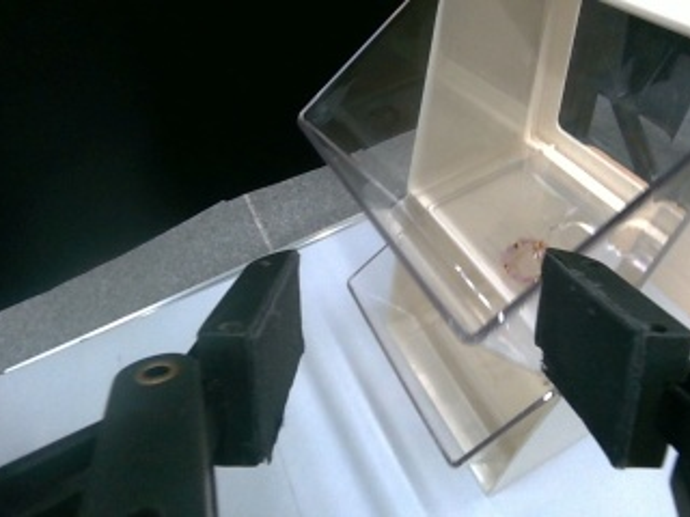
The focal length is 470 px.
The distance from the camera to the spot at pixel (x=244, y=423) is 8 cm.
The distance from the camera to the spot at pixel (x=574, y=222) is 23 cm.
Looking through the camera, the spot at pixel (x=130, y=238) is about 115 cm away.
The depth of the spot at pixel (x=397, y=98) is 22 cm.
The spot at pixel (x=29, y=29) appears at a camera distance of 78 cm.
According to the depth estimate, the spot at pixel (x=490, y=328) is 9 cm from the camera.
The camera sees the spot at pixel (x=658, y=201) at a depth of 11 cm.
